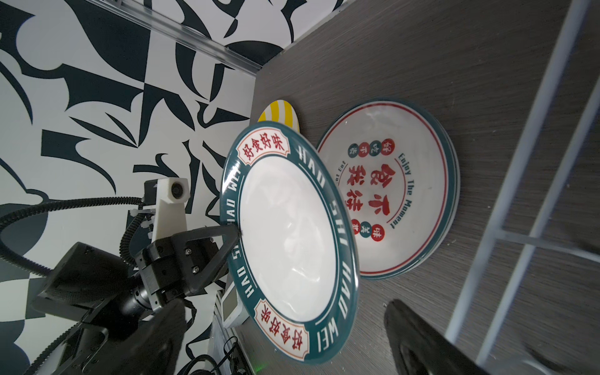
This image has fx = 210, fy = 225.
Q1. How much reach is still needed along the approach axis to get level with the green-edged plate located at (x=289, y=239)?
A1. 0.084 m.

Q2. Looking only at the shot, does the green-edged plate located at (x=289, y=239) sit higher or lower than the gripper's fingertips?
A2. Higher.

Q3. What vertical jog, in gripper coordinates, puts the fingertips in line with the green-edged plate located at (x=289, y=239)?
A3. 0.031 m down.

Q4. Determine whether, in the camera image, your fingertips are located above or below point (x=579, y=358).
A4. Above.

